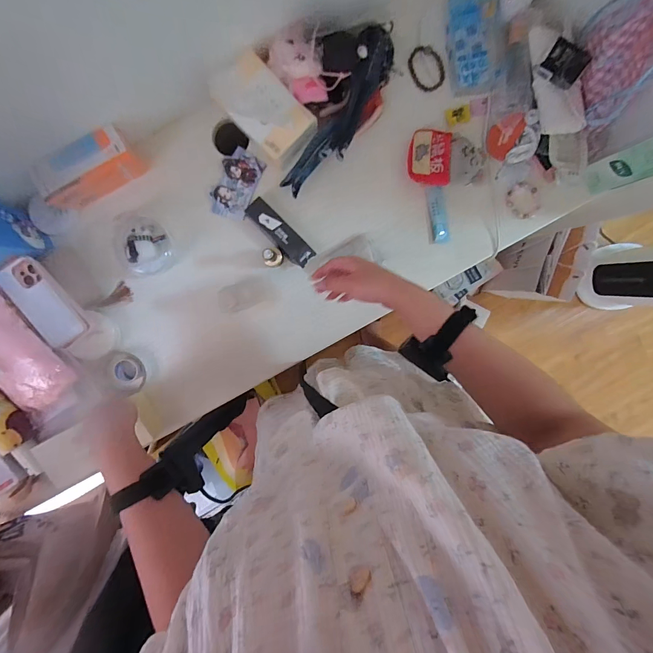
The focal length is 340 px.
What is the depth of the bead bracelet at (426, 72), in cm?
59.9
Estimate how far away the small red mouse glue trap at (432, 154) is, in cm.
58.9
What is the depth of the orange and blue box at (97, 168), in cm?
56.3
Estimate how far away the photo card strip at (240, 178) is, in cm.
61.4
